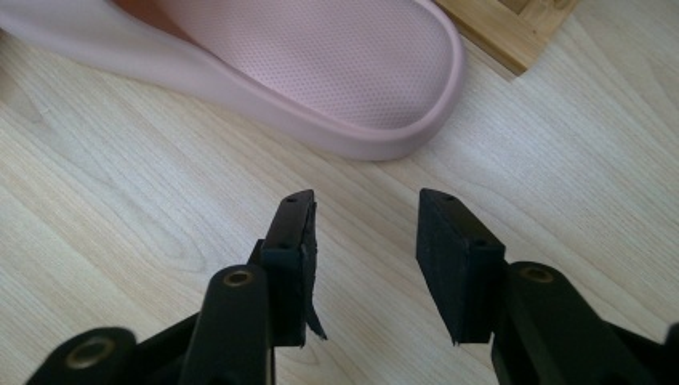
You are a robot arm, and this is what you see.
I want to know how far the surface at (146, 291) is from the surface at (18, 31). I'd say 5.4 inches.
Compute the depth of the surface at (18, 31) in camera coordinates. The depth is 6.4 inches.
Give the depth of the surface at (332, 289) relative to the camera. About 7.1 inches.
